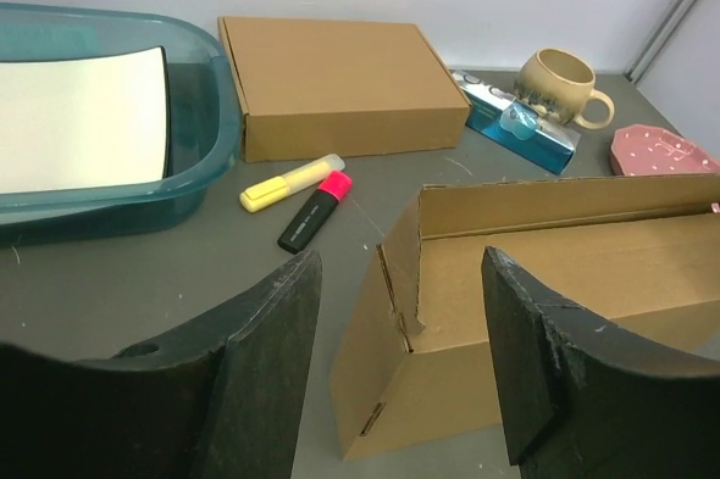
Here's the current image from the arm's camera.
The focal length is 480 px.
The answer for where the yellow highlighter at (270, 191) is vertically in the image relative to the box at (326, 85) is down.
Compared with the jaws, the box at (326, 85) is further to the left in the image.
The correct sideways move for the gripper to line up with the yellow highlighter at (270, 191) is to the left.
